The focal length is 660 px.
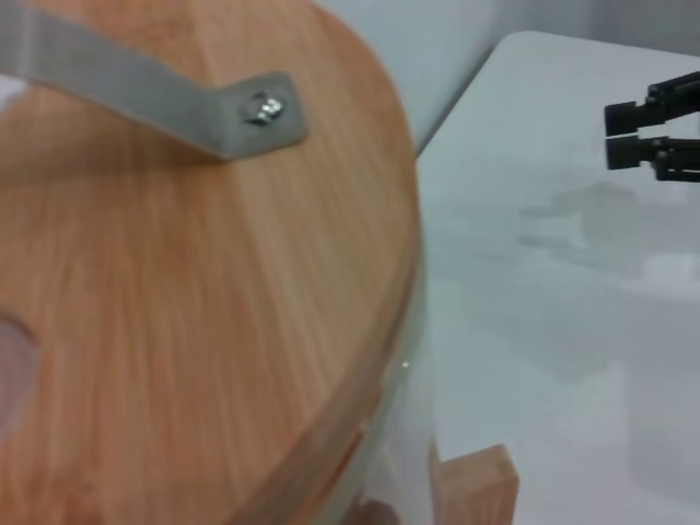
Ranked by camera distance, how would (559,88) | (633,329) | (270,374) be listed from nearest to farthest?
(270,374) → (633,329) → (559,88)

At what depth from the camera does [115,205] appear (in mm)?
98

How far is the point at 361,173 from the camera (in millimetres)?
95

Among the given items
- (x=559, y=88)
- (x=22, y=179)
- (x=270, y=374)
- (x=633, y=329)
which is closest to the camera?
(x=270, y=374)

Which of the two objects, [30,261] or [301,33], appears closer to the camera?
[30,261]

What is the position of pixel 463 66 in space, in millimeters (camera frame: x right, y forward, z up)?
(105, 584, 174)

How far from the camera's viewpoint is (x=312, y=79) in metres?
0.11

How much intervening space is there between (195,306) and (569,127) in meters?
0.51

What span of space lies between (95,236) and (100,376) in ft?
0.08

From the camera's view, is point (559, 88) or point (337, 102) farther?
point (559, 88)

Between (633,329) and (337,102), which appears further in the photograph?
(633,329)

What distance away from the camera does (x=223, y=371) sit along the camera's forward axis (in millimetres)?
77

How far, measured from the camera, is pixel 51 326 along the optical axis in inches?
3.36

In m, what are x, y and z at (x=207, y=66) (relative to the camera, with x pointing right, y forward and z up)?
(-0.024, 0.118, 0.035)

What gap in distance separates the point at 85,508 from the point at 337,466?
28 mm

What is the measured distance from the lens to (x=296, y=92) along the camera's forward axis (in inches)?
4.31

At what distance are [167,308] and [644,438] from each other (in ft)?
1.15

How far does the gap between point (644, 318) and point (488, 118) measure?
22.0cm

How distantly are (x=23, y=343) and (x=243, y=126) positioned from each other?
45 mm

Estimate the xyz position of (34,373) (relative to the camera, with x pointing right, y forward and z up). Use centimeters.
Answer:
(-3.8, 8.2, -1.3)

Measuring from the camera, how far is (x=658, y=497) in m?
0.35

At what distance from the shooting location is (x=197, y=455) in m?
0.07

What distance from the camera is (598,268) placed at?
0.44 metres
